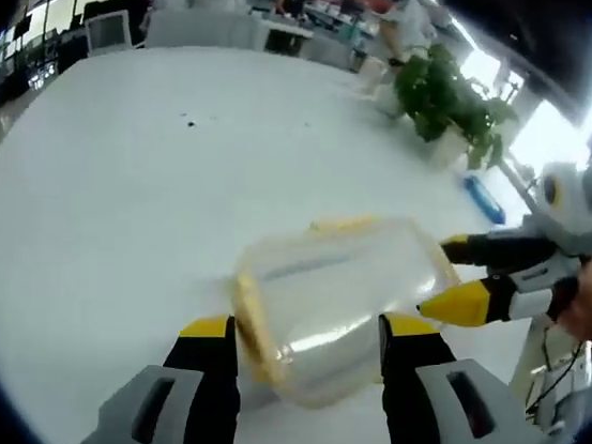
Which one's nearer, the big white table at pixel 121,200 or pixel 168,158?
The big white table at pixel 121,200 is closer.

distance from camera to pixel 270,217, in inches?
The camera is 9.3 in from pixel 270,217.

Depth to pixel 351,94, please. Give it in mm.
The depth is 629 mm.

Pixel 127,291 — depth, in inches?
5.6 in or so.

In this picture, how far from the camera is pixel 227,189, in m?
Roughly 0.239 m.

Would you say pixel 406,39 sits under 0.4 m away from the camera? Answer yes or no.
No

